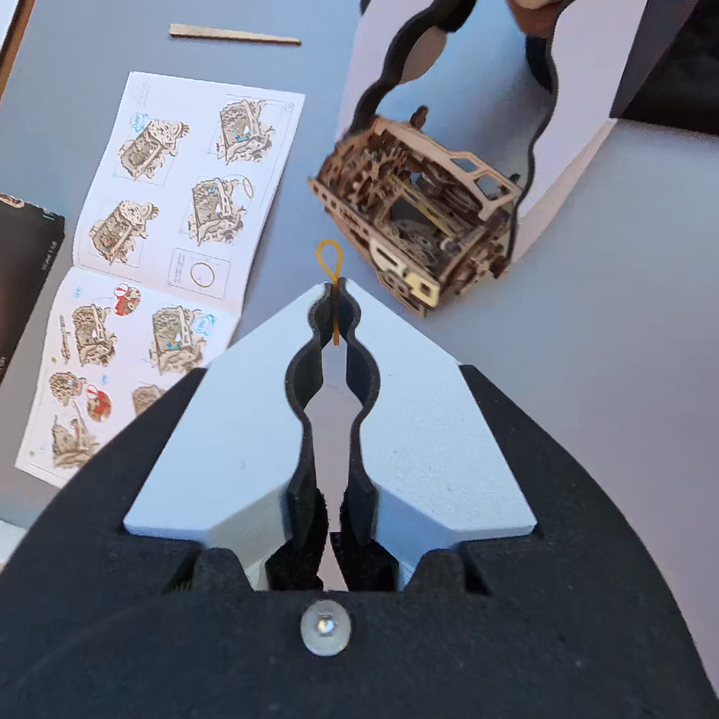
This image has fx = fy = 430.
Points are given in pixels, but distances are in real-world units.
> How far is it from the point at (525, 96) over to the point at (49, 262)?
Roughly 34.2 cm.
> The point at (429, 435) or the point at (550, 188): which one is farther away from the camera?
The point at (550, 188).
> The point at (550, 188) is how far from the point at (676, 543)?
Roughly 18.8 cm.
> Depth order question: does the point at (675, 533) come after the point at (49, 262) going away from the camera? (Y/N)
N.
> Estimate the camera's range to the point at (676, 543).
Roughly 23.1 cm.
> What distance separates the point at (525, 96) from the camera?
Roughly 24.5 cm.
